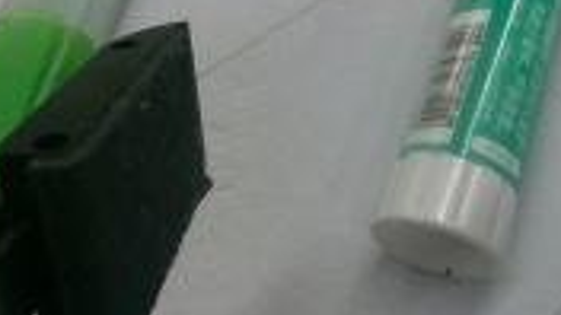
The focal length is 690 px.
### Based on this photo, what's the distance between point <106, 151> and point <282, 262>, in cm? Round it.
The distance is about 7 centimetres.

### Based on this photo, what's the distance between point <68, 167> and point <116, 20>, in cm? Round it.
The distance is about 10 centimetres.

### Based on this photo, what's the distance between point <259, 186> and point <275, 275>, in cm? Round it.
The distance is about 2 centimetres.

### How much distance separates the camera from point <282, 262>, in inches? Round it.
Approximately 6 inches.

